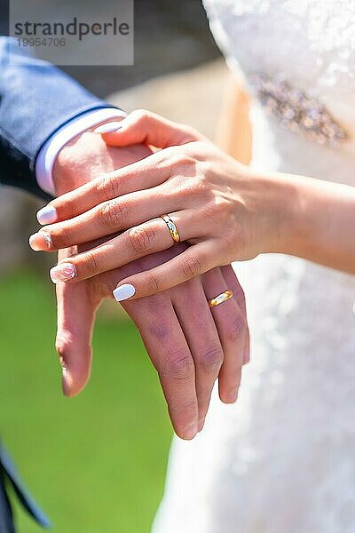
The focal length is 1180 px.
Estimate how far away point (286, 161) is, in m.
0.893
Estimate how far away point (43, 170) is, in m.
0.803
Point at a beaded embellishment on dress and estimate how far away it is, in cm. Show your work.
Position in the image: (297, 110)
Edges: (251, 76), (341, 141)
Span in pixels = √((341 - 251)² + (141 - 76)²) = 111 px
True span ≈ 8.0 cm
Distance from the camera = focal length × true span / span in pixels = 1180 × 8.0 / 111 = 85.0 cm
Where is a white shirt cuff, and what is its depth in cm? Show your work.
Position in the image: (64, 139)
Edges: (35, 175), (114, 107)
Span in pixels = √((114 - 35)² + (175 - 107)²) = 104 px
True span ≈ 7.0 cm
Distance from the camera = focal length × true span / span in pixels = 1180 × 7.0 / 104 = 79.4 cm
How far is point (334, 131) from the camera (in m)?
0.844
